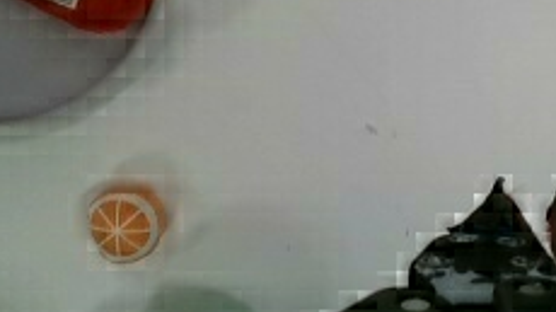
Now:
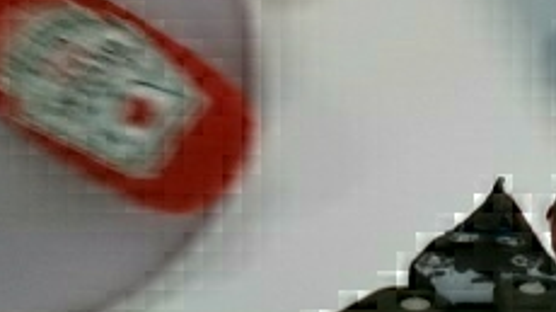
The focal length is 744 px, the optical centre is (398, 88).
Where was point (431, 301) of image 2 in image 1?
on the gripper
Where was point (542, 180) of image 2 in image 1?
out of view
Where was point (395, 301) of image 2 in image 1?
on the gripper
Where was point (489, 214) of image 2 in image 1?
on the gripper
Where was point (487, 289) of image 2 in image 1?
on the gripper
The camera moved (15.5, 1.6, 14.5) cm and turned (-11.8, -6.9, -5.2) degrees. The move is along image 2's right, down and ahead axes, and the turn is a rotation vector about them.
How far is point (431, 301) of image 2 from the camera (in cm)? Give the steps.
Match in image 1: it moves with the camera, so can't triangulate
Depth ≈ 10.9 cm
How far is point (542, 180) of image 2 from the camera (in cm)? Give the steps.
Match in image 1: out of view, so can't triangulate
Depth ≈ 39.4 cm
